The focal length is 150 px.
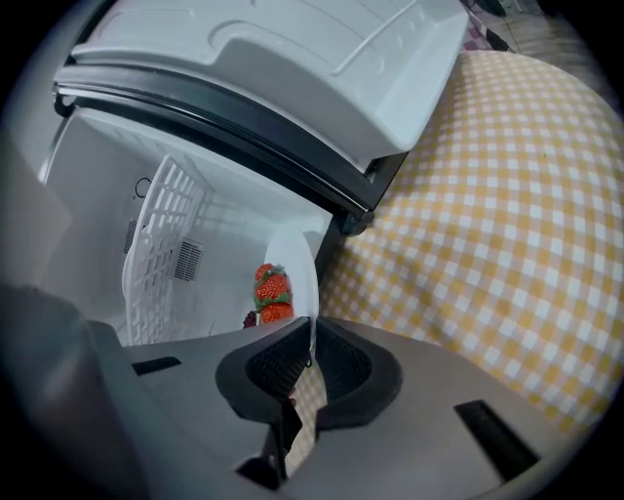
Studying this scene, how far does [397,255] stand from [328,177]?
0.337ft

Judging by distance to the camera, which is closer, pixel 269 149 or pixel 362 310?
pixel 269 149

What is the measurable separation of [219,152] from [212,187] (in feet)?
0.48

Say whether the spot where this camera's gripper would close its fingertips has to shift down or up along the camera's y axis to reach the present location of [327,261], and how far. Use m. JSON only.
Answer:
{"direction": "up", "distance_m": 0.031}

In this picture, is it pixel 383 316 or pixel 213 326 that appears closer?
pixel 383 316

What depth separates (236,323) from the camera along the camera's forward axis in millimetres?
337

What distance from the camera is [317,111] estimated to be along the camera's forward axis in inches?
3.23

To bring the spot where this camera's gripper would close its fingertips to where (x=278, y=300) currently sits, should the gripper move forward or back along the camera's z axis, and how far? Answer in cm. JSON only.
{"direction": "forward", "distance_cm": 3.7}

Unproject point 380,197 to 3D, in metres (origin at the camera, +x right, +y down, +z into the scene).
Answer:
(0.072, -0.050, 0.145)

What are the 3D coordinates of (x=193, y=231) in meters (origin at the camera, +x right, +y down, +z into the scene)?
(-0.269, -0.029, 0.278)

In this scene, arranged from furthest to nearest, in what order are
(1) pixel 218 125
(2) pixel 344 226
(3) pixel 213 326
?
(3) pixel 213 326
(2) pixel 344 226
(1) pixel 218 125

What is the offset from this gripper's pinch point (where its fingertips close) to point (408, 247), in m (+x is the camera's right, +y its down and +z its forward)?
(0.101, -0.050, 0.025)

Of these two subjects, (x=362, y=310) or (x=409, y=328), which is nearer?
(x=409, y=328)

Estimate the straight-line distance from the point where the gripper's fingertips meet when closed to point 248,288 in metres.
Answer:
0.29

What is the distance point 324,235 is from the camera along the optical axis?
0.607 feet

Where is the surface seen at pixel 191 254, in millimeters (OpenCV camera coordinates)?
(-279, 22, 282)

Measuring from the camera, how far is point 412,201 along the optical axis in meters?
0.14

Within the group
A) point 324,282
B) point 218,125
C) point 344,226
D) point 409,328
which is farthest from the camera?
point 324,282

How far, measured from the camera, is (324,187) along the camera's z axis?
0.13m

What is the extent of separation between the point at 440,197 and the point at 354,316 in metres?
0.16

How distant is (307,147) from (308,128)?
0.02 metres

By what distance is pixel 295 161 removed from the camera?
0.11 m

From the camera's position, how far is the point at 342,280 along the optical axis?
19.7 cm

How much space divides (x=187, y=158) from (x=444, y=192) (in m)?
0.27

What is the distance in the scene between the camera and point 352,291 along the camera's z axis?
0.18m

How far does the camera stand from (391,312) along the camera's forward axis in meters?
0.12

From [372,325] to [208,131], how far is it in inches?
9.08
